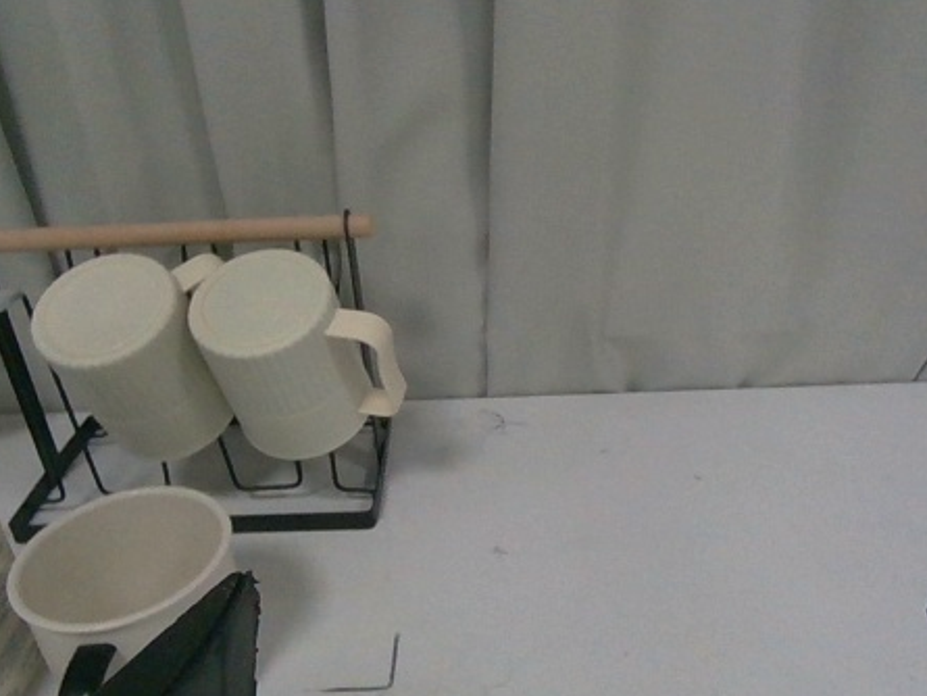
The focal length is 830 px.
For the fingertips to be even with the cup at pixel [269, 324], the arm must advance 30 cm.
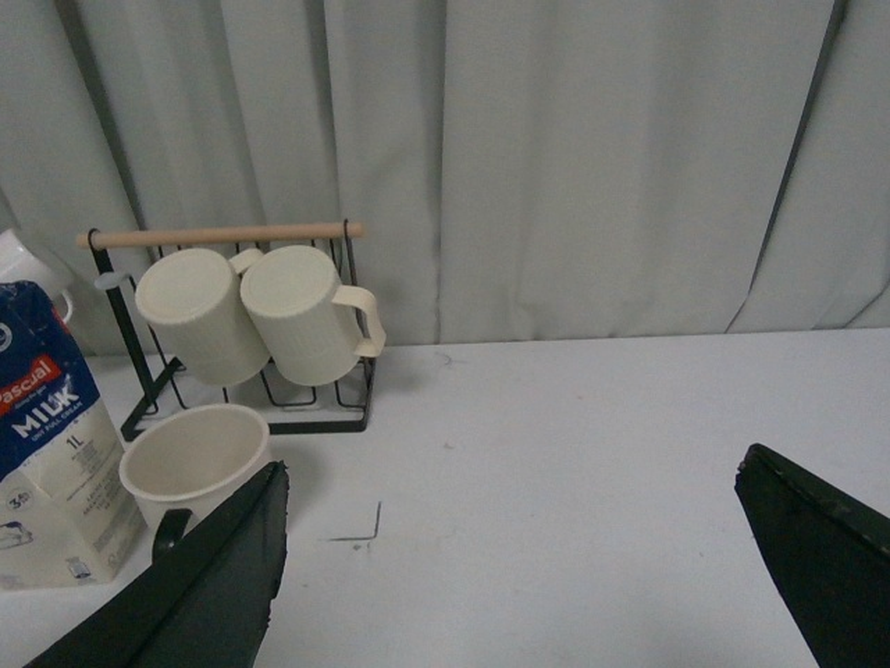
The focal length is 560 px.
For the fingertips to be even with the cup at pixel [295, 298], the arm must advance 30 cm.
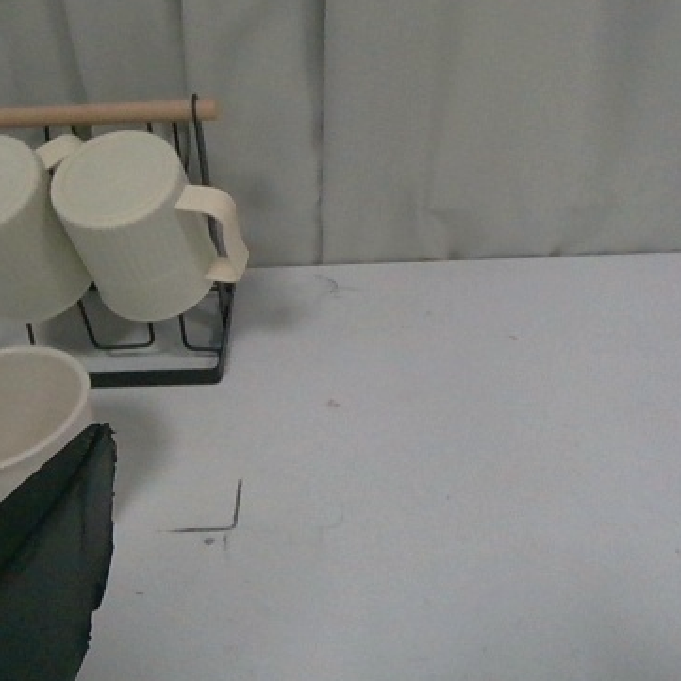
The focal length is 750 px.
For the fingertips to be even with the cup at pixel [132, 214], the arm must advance 29 cm.
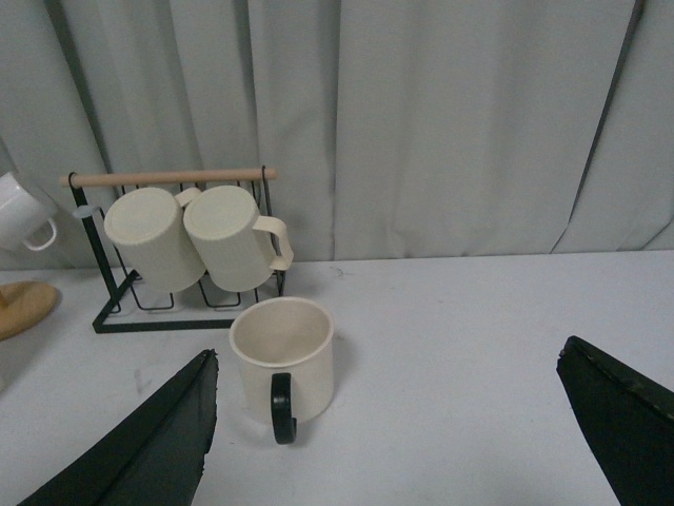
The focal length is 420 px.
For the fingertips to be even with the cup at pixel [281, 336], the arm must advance 26 cm.
